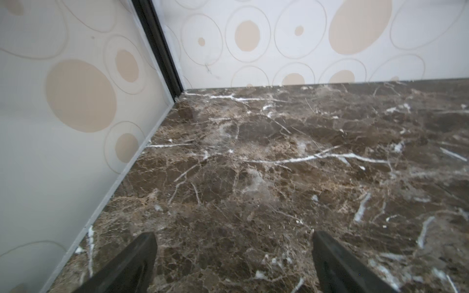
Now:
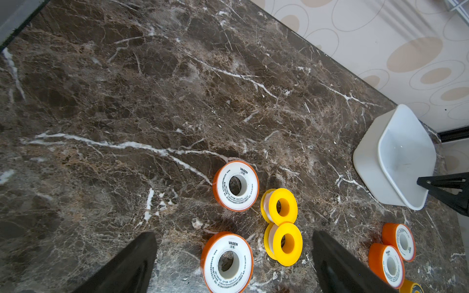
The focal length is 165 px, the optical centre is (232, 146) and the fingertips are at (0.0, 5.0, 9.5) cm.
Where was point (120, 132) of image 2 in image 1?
out of view
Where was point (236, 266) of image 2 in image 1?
out of view
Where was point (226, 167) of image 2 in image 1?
out of view
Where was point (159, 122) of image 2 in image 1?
[229, 268]
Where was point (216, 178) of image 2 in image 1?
out of view
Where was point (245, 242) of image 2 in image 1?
out of view
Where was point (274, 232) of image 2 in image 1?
out of view
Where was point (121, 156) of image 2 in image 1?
out of view
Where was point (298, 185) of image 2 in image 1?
out of view
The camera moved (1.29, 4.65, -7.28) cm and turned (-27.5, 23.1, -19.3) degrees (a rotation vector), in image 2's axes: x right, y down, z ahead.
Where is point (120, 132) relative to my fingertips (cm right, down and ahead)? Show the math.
Match in image 1: out of view, so can't triangulate
Depth ≈ 23.1 cm
Right of the camera ≈ -15.8 cm
Down from the camera ≈ -1.7 cm
From the fingertips = (right, down, depth) - fingertips = (-15.8, -1.7, 23.1) - (0.0, 5.0, 9.5) = (-15.8, -6.7, 13.6) cm
Between the fingers? no
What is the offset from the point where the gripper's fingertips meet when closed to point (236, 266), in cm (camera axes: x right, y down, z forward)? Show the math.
Match in image 1: out of view, so can't triangulate
Depth ≈ 23.3 cm
Right of the camera ≈ 0.6 cm
Down from the camera ≈ 16.0 cm
From the fingertips = (right, down, depth) - fingertips = (0.6, 16.0, 23.3) - (0.0, 5.0, 9.5) = (0.6, 11.0, 13.8) cm
Between the fingers? no
